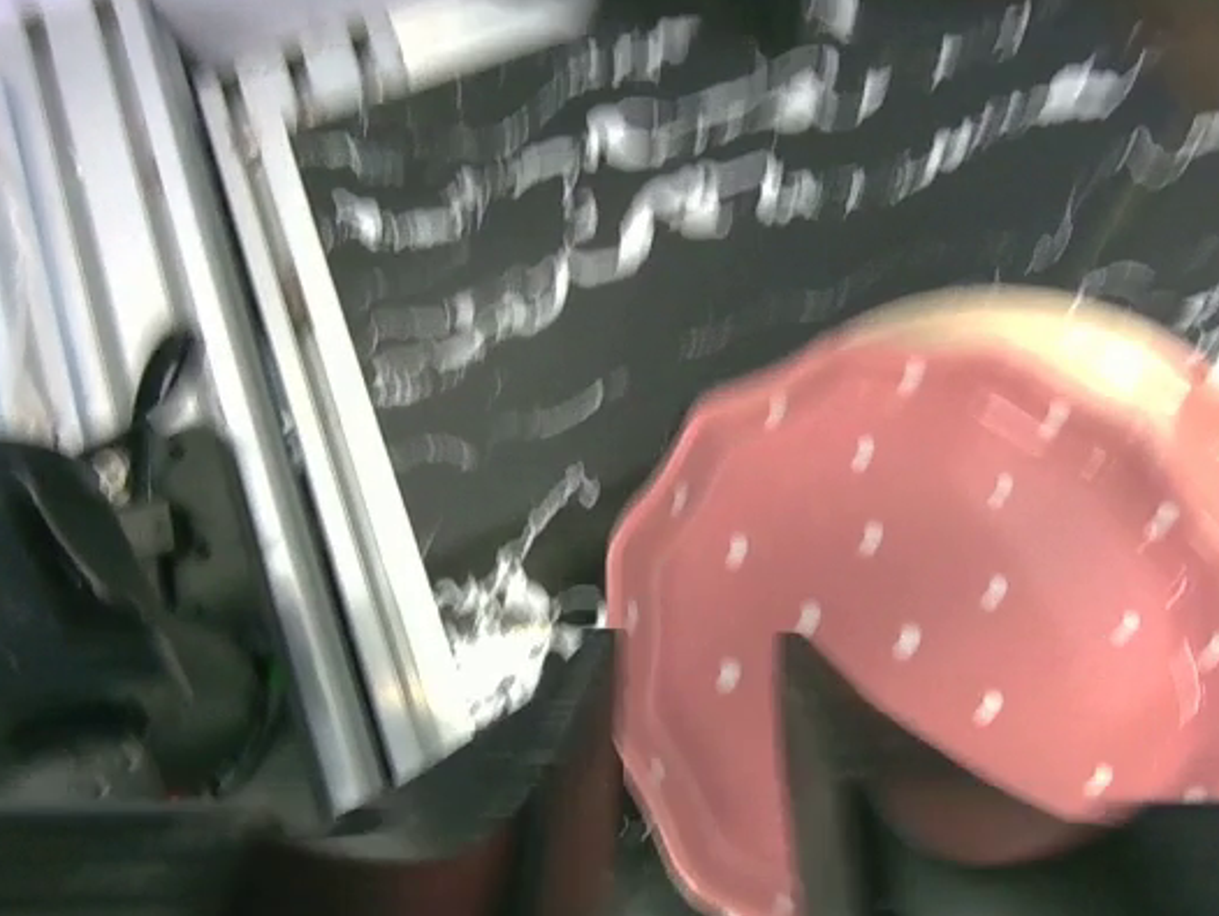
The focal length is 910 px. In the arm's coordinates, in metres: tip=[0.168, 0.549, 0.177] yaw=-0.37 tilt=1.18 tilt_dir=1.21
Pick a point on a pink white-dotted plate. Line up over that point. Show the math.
Pink white-dotted plate: pixel (1046, 539)
Going straight down, the gripper lands at: (718, 733)
Offset right in the image: about 0.106 m
Offset up in the image: about 0.061 m
Image right, in the arm's axes = (cos(yaw), sin(yaw)) = (cos(-0.37), sin(-0.37)) = (0.932, -0.362)
Image up, in the arm's axes = (-sin(yaw), cos(yaw)) = (0.362, 0.932)
Move = offset right * image right + offset up * image up = 0.106 * (0.932, -0.362) + 0.061 * (0.362, 0.932) = (0.121, 0.018) m
Goal = tip + move = (0.168, 0.549) + (0.121, 0.018) = (0.289, 0.567) m
Distance to move = sqrt(0.121^2 + 0.018^2) = 0.122 m
Lined up already (within 0.02 m)? 0.122 >= 0.02, so no
